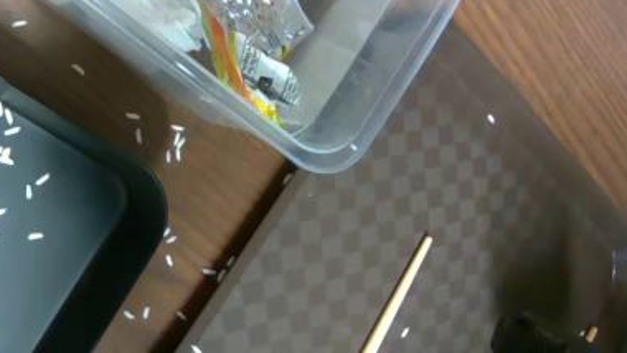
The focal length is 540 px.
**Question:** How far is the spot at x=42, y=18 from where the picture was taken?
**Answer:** about 8.6 in

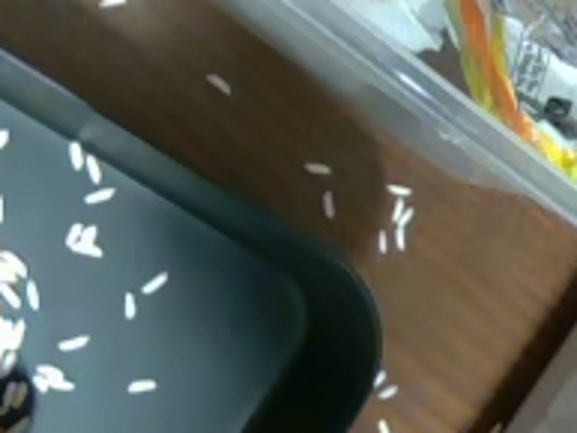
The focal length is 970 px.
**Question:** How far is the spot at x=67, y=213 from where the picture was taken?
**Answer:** about 9.8 in

